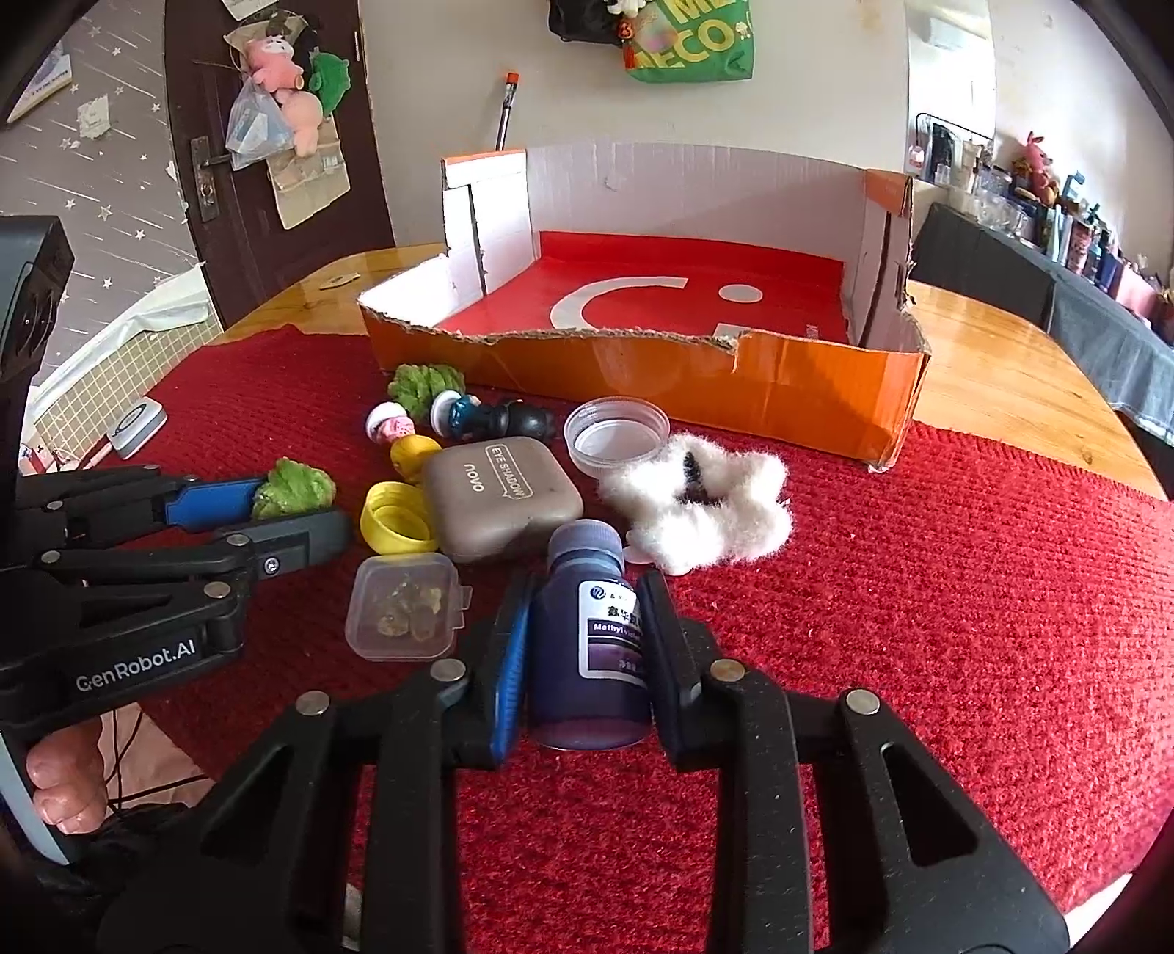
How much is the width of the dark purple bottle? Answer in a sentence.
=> The breadth of the dark purple bottle is about 2.4 centimeters.
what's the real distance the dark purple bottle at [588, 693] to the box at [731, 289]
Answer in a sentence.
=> Going straight from the dark purple bottle at [588, 693] to the box at [731, 289] covers 29.6 centimeters.
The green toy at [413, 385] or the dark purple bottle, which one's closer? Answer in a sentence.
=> Out of the dark purple bottle and the green toy at [413, 385], closest to the camera is the dark purple bottle.
